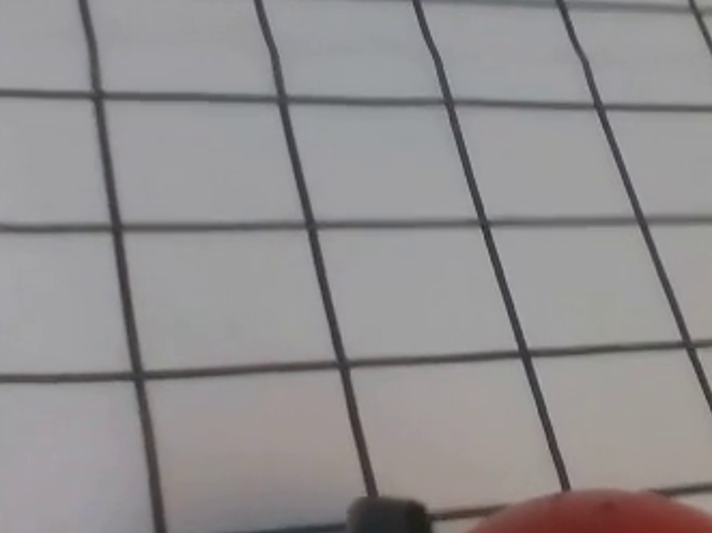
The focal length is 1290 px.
camera range to pixel (351, 366): 306 millimeters.
pixel (100, 183) distance from pixel (351, 366): 76 millimeters.
measured depth of pixel (422, 142): 351 millimeters.
depth of pixel (100, 183): 317 millimeters.
range to pixel (136, 185): 319 millimeters.
pixel (89, 359) to pixel (136, 185) dist: 51 millimeters.
pixel (302, 344) range from camera: 305 millimeters.
